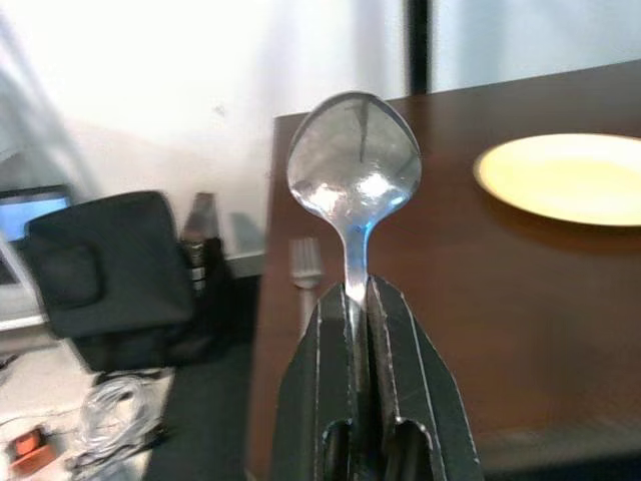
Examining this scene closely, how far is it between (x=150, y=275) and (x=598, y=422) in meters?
0.899

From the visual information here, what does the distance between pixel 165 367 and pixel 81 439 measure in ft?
0.758

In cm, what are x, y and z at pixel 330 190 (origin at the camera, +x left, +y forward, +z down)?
(-0.2, 12.4, -1.4)

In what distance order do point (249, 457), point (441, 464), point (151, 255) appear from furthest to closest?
point (151, 255)
point (249, 457)
point (441, 464)

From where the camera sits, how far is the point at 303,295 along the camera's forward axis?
1.063ft

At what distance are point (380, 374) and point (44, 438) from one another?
3.777 feet

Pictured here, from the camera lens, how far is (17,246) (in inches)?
38.24

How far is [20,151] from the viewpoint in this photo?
3.512ft

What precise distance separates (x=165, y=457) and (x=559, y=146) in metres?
0.939

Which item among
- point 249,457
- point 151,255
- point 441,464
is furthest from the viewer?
point 151,255

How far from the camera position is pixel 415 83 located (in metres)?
0.862

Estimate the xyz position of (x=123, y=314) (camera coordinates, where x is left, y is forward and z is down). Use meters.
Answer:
(0.469, 0.957, 0.177)

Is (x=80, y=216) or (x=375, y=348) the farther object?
(x=80, y=216)

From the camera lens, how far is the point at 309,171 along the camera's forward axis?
12.8 cm

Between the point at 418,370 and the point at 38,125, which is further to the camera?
the point at 38,125

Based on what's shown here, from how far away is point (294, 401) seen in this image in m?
0.070

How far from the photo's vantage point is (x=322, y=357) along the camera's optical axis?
0.248ft

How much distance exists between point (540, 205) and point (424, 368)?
1.185ft

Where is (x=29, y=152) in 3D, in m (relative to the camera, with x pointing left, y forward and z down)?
(0.782, 1.084, -0.228)

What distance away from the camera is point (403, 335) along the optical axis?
0.263 feet

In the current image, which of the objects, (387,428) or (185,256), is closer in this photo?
(387,428)

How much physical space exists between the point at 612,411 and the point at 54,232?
3.554ft

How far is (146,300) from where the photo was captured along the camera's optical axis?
0.943 metres
